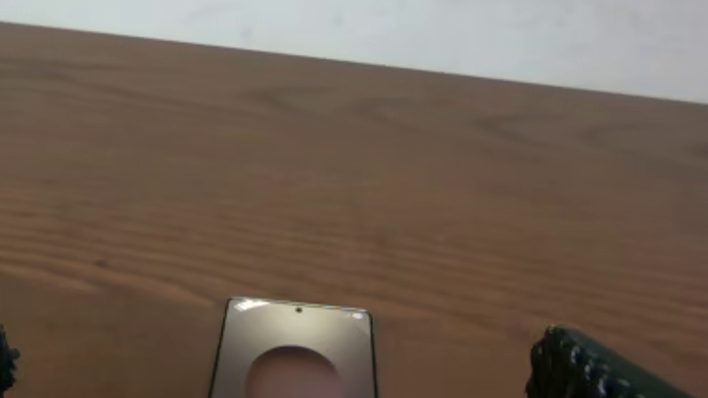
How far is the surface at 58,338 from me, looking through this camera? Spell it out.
twenty-eight centimetres

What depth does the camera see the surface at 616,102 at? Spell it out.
sixty-three centimetres

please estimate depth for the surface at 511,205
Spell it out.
forty-four centimetres

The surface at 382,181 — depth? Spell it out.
forty-four centimetres

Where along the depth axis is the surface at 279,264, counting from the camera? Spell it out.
thirty-five centimetres

